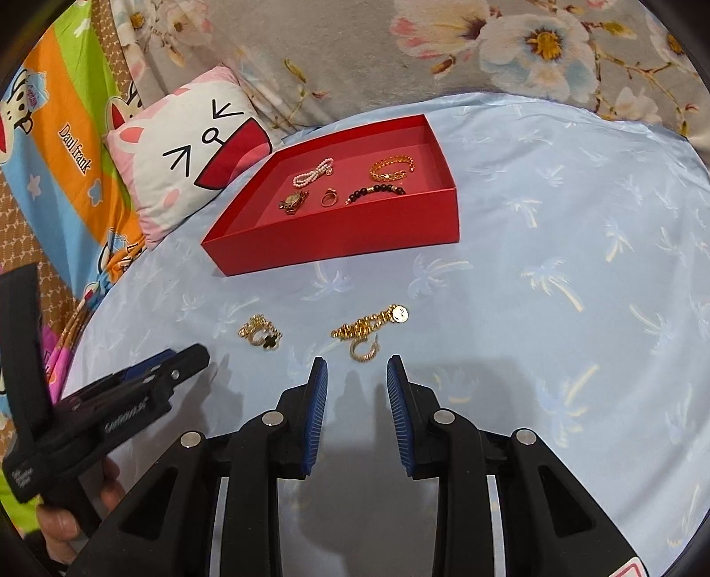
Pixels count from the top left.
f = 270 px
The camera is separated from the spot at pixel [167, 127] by 37.8 cm.
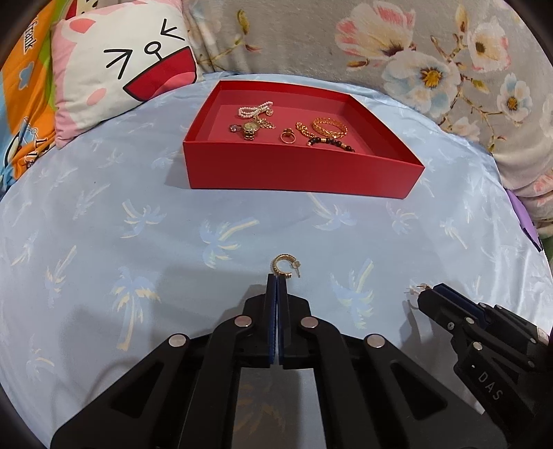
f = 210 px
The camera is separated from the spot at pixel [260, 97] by 32.7 cm.
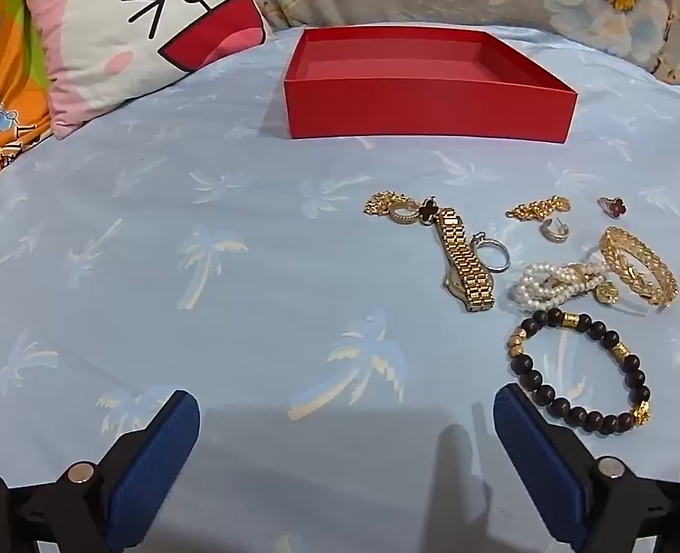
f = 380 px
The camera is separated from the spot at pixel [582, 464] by 6.6 cm.
